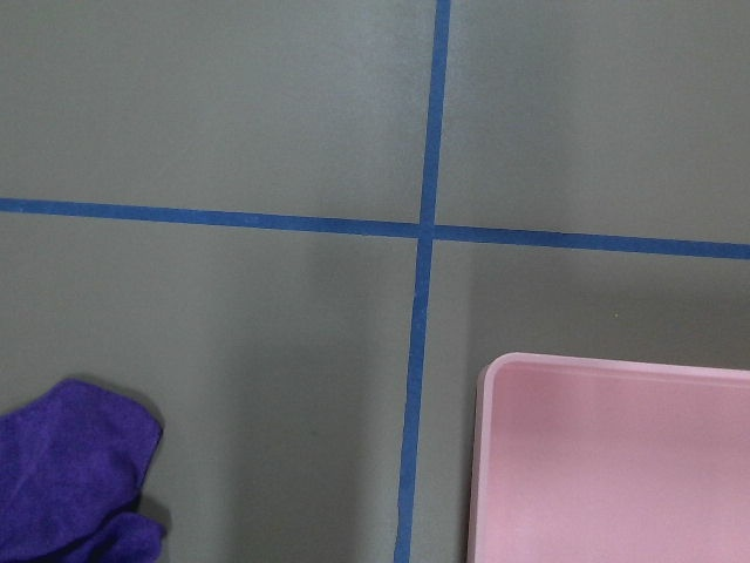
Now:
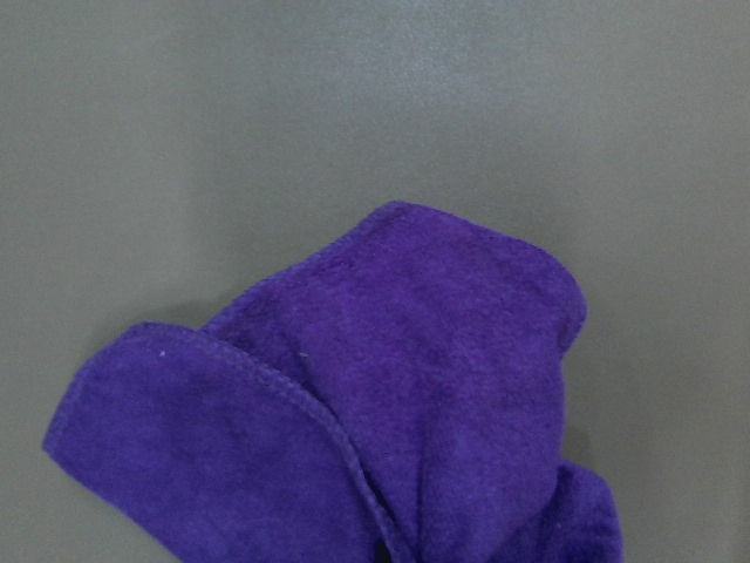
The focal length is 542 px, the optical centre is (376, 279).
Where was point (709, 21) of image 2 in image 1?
[239, 270]
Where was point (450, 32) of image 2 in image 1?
[104, 281]
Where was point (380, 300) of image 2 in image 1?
[38, 429]
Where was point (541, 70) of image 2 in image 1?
[151, 300]
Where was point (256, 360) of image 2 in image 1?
out of view
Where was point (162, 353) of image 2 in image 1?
out of view
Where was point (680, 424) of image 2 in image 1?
[222, 493]
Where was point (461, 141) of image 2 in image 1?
[108, 338]
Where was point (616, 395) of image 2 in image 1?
[187, 477]
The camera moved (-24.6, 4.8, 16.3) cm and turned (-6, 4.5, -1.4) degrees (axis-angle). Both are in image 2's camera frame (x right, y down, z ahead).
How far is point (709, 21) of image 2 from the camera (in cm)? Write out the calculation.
Match in image 1: (239, 270)
Lens distortion: small
Corrected for the turn = (239, 270) rotated by (6, -4.5, 1.4) degrees = (192, 208)
Shift in x = 192 - 709 = -517 px
Pixels from centre = 192 - 376 = -184 px
Depth = (focal length * move right - pixels from centre * move ahead) / shift = (542 * (-24.6) - (-184) * 16.3) / (-517) = (-13333.2 - (-2999.2)) / (-517) = -10334 / (-517) = 20.0 cm
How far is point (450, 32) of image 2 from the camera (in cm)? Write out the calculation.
Match in image 1: (104, 281)
Lens distortion: small
Corrected for the turn = (104, 281) rotated by (6, -4.5, 1.4) degrees = (47, 215)
Shift in x = 47 - 450 = -403 px
Pixels from centre = 47 - 376 = -329 px
Depth = (focal length * move right - pixels from centre * move ahead) / shift = (542 * (-24.6) - (-329) * 16.3) / (-403) = (-13333.2 - (-5362.7)) / (-403) = -7970.5 / (-403) = 19.8 cm
